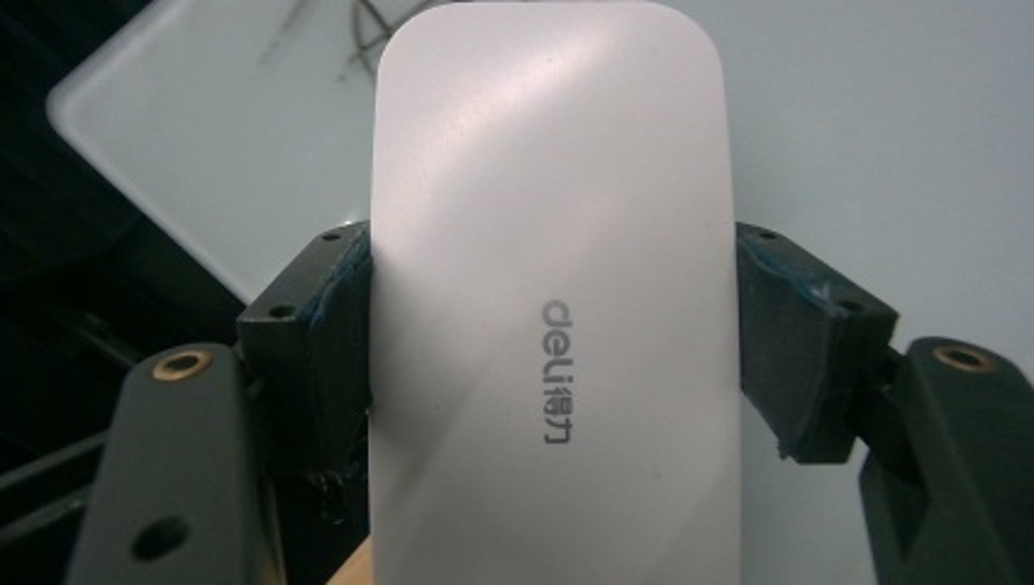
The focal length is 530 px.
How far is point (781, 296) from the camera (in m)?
0.084
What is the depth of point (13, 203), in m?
1.411
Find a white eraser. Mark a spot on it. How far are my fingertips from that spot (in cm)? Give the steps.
Where the fingertips would meet: at (540, 270), depth ≈ 10.8 cm
White eraser: at (554, 347), depth ≈ 9.7 cm
Ahead = object depth − fingertip depth = 9.7 − 10.8 = -1.1 cm
Right of the fingertips ≈ 0.2 cm
Down from the fingertips ≈ 1.5 cm
Straight-line distance = √(ahead² + right² + down²) = √((-1.1)² + 0.2² + 1.5²) = 1.9 cm
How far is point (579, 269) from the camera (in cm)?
9.8
